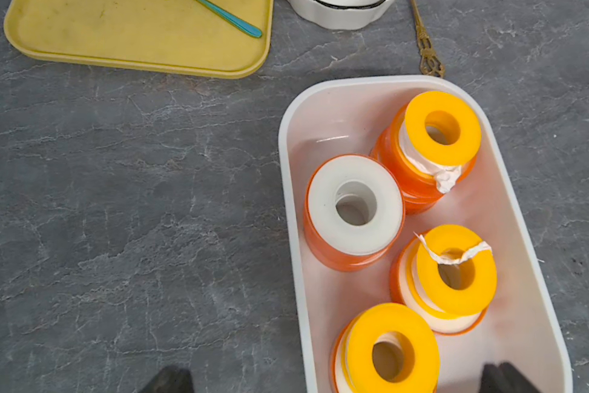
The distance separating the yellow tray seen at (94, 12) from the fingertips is 39.3 centimeters.
